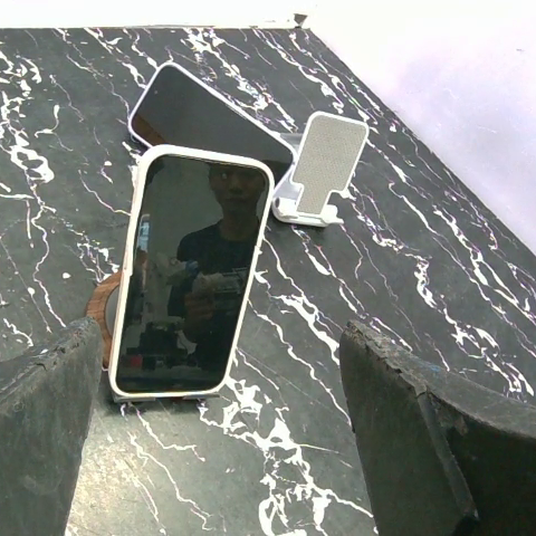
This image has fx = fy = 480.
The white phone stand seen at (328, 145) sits 0.328 meters from the gripper's fingertips.
